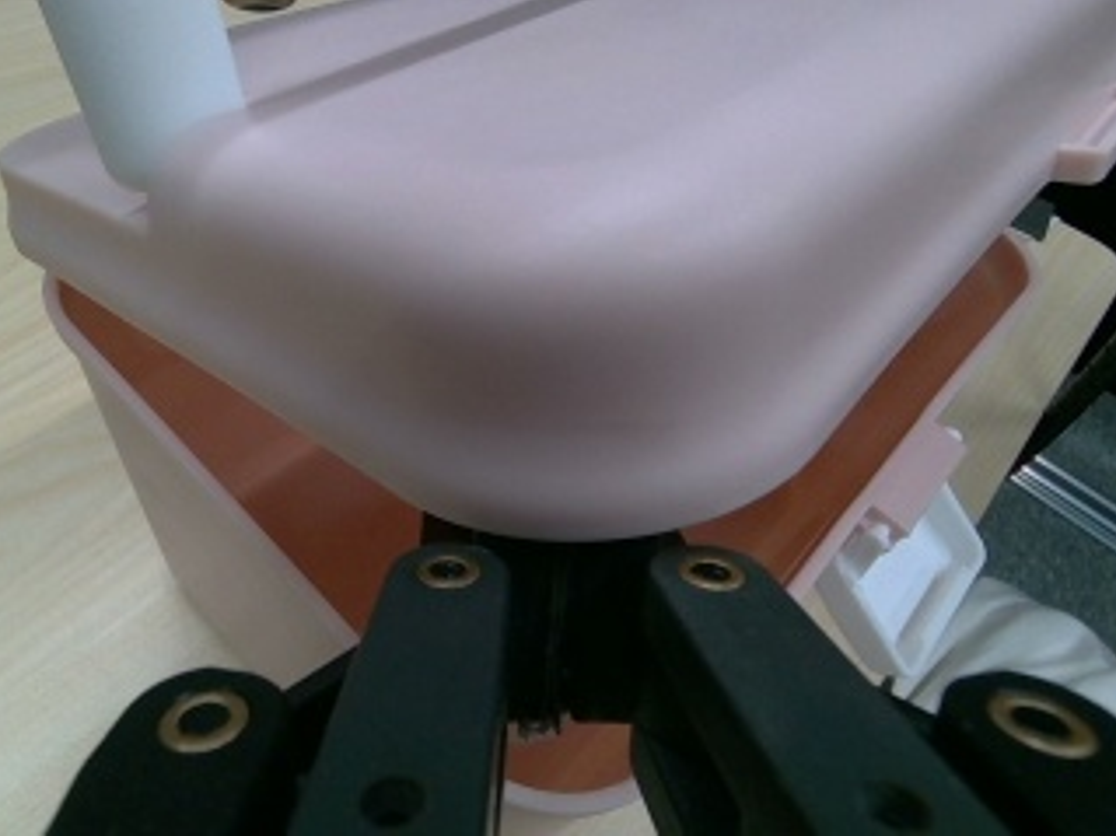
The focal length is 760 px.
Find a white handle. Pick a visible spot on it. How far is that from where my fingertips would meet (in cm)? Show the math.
Where the fingertips would meet: pixel (533, 466), depth ≈ 11.4 cm
White handle: pixel (141, 43), depth ≈ 7.4 cm
Ahead = object depth − fingertip depth = 7.4 − 11.4 = -4.0 cm
Right of the fingertips ≈ -4.2 cm
Down from the fingertips ≈ -4.4 cm
Distance = √(ahead² + right² + down²) = √((-4.0)² + (-4.2)² + (-4.4)²) = 7.3 cm
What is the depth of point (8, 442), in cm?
27.4
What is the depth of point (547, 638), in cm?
8.4
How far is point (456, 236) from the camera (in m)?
0.067
